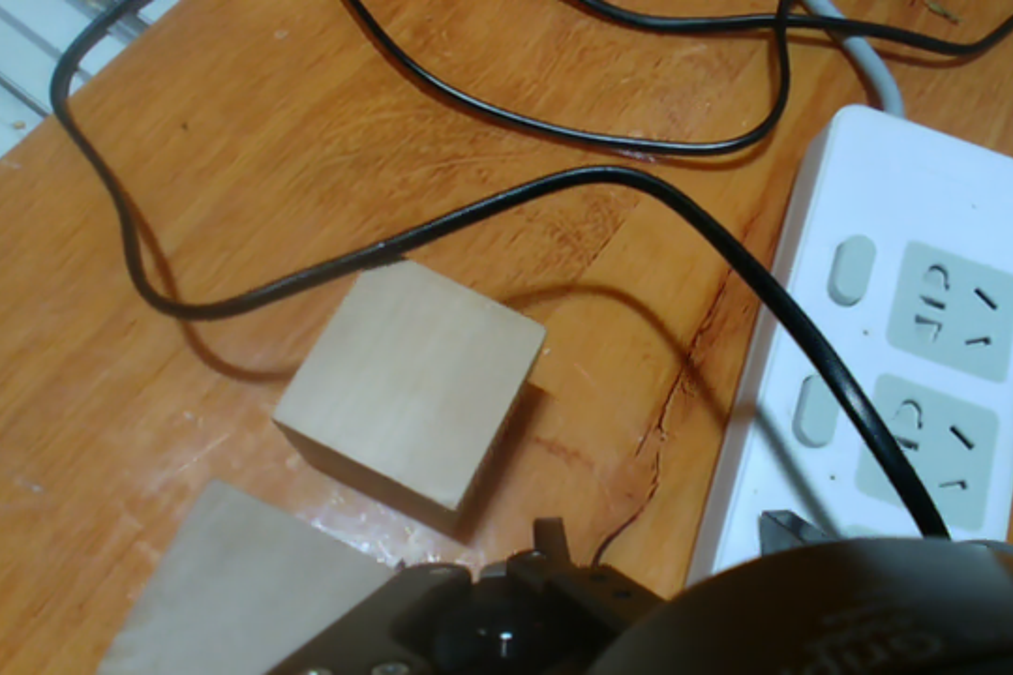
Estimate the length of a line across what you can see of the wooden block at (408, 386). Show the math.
Physical size ≈ 4.9 cm
Opposite edges: (317, 341), (501, 433)
Size in pixels = √((501 - 317)² + (433 - 341)²) = 206 px
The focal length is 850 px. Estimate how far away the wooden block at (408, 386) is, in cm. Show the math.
Depth = focal length · physical size / size in pixels = 850 · 4.9 / 206 = 20.2 cm
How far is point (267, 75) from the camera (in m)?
0.282
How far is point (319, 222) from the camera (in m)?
0.266
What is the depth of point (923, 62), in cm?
30.6
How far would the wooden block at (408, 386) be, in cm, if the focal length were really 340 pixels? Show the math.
Depth = focal length · physical size / size in pixels = 340 · 4.9 / 206 = 8.1 cm
